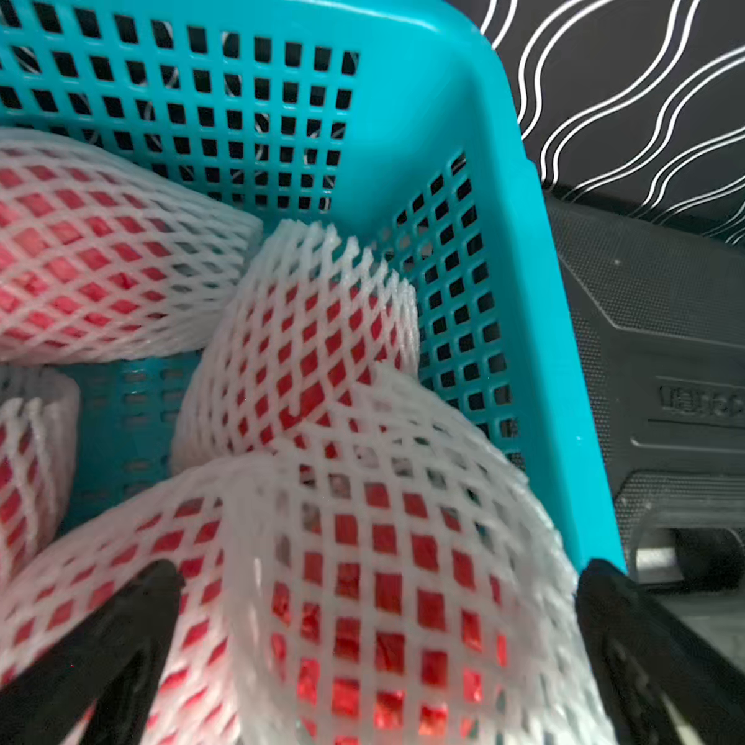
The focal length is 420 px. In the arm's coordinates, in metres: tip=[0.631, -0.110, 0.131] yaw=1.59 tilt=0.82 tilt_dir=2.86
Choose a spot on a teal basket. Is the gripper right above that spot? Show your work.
Teal basket: at (336, 112)
Where the gripper would land: (375, 582)
Offset right in the picture ≈ -0.010 m
Offset up in the picture ≈ 0.153 m
Picture right, in the arm's axes = (cos(yaw), sin(yaw)) = (cos(1.59), sin(1.59)) = (-0.019, 1.000)
Picture up, in the arm's axes = (-sin(yaw), cos(yaw)) = (-1.000, -0.019)
Move = offset right * picture right + offset up * picture up = -0.010 * (-0.019, 1.000) + 0.153 * (-1.000, -0.019) = (-0.153, -0.013) m
Target = tip + move = (0.631, -0.110) + (-0.153, -0.013) = (0.478, -0.123) m
Length of the move = sqrt((-0.153)^2 + (-0.013)^2) = 0.154 m
Lined up (within 0.02 m)? 0.154 >= 0.02, so no
